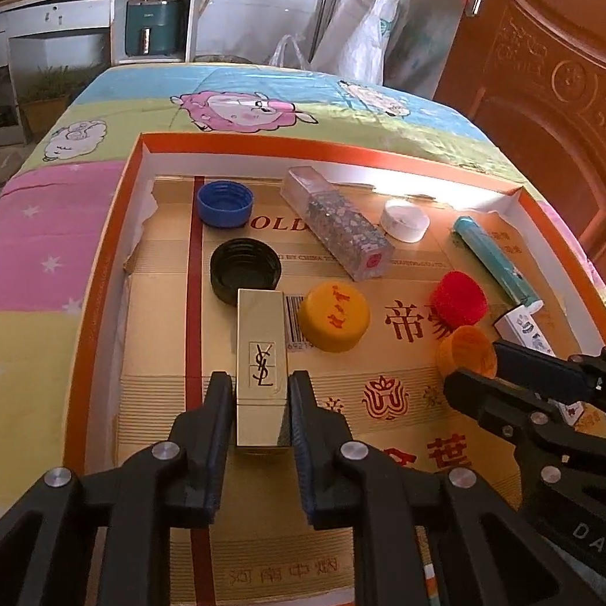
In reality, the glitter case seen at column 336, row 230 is 2.6 centimeters wide.
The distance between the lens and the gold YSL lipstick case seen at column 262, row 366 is 11.9 centimeters.
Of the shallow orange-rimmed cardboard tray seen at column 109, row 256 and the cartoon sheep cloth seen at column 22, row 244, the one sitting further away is the cartoon sheep cloth.
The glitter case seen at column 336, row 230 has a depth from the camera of 17.2 centimeters.
